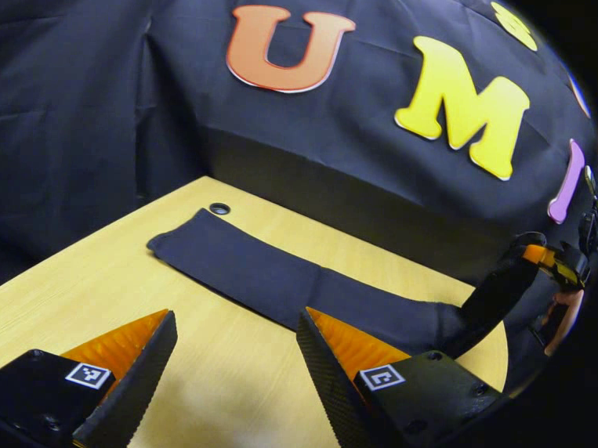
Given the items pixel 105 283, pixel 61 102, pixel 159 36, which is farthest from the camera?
pixel 159 36

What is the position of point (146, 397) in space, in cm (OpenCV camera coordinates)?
(-6.2, 9.4, 7.3)

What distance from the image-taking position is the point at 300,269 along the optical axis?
48.7 cm

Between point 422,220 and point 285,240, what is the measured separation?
0.348 meters

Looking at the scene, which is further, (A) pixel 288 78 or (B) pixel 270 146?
(B) pixel 270 146

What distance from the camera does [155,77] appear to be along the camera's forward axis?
1.717ft

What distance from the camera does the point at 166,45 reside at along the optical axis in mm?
453

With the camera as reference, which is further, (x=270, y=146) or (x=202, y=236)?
(x=270, y=146)

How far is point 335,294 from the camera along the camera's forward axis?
458 millimetres

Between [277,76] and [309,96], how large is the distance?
0.304 feet

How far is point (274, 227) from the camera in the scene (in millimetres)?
595

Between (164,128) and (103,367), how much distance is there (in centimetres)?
75.8

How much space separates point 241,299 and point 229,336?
0.074 meters

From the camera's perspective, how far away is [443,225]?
56.8cm

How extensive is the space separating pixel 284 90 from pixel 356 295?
1.698 ft

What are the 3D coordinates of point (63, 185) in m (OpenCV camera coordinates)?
(-0.685, -0.129, 0.487)

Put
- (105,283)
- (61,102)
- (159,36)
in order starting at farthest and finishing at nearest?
(159,36)
(61,102)
(105,283)

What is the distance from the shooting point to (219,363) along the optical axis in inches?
10.59

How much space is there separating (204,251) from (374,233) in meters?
0.427

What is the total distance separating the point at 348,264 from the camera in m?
0.564

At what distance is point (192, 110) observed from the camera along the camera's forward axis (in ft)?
1.835

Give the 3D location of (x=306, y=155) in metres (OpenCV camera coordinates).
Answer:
(0.023, -0.180, 0.566)
